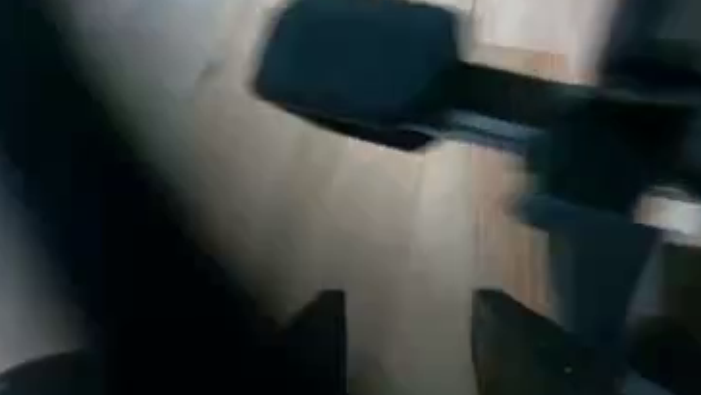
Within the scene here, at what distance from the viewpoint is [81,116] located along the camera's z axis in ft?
0.76

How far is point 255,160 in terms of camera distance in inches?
8.50

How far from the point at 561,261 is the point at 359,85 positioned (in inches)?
2.19

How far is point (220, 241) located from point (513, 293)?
3.55 inches

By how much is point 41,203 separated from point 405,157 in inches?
4.81

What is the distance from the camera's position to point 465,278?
7.28 inches

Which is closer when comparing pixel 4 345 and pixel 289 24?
pixel 289 24

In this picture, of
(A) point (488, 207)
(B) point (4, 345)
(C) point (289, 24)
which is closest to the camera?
(C) point (289, 24)

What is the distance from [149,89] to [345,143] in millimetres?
81

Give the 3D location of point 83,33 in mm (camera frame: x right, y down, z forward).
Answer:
(-112, -69, 263)

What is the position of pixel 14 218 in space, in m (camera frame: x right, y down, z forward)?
(-0.108, 0.007, 0.200)

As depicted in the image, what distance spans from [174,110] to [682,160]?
0.17 metres

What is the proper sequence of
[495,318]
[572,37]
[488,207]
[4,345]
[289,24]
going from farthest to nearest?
[572,37] > [488,207] > [4,345] > [289,24] > [495,318]

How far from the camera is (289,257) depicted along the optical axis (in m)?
0.19

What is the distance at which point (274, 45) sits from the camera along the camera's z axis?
126mm

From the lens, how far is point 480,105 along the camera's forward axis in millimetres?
134

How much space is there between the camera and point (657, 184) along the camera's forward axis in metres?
0.12

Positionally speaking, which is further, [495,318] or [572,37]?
[572,37]

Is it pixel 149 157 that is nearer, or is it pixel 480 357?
pixel 480 357

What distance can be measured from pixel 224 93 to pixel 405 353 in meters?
0.12

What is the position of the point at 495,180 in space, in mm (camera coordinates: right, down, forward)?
(49, -6, 209)

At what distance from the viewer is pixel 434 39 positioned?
123 millimetres

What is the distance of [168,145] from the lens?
221 millimetres
